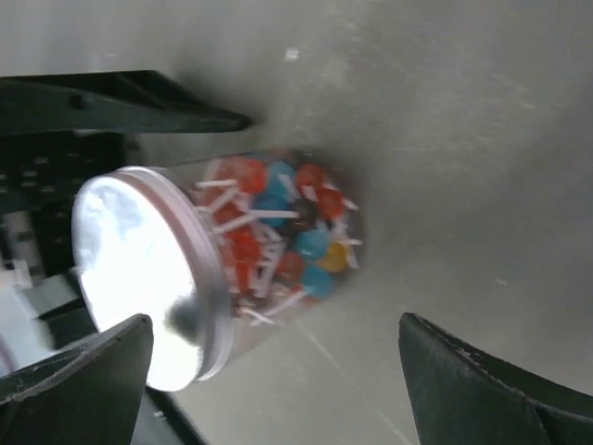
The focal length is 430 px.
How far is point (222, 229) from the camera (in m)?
0.155
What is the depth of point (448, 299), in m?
0.189
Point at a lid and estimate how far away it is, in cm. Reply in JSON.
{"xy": [146, 254], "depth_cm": 15.2}
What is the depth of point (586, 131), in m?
0.140
